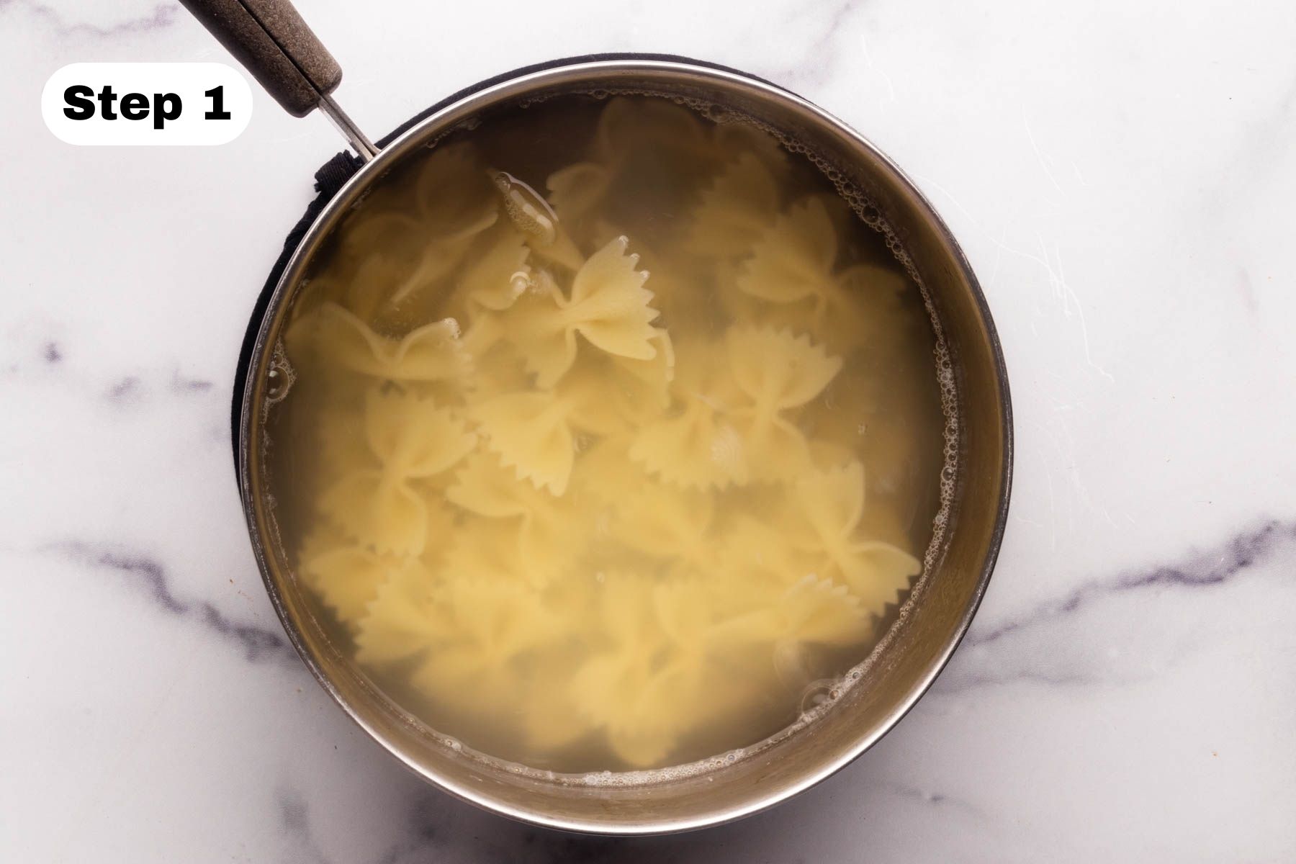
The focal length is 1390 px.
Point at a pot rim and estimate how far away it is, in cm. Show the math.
Position in the image: (392, 158)
Edge pixels: (430, 113), (787, 793)
Apparent span = sqrt((787 - 430)^2 + (793 - 113)^2) = 768 px
True span ≈ 20.3 cm
Distance = focal length * true span / apparent span = 1390 * 20.3 / 768 = 36.7 cm
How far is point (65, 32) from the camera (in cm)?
43.9
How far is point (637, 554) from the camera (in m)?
0.420
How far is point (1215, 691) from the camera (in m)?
0.459
